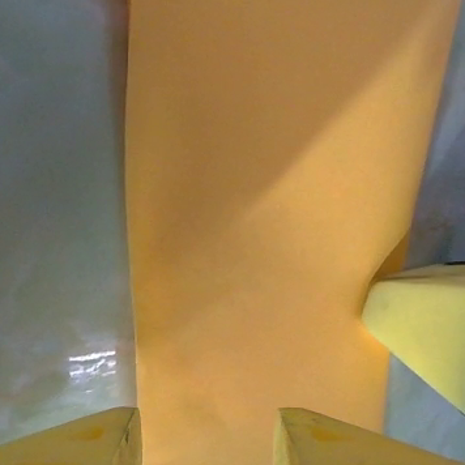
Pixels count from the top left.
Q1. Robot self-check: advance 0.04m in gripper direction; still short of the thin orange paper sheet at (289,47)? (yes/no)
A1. Yes.

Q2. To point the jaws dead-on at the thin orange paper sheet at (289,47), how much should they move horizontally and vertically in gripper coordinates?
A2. In the gripper's own frame, pointing the fingers straight at the thin orange paper sheet at (289,47) calls for a shift of 1.8cm right and 5.4cm up.

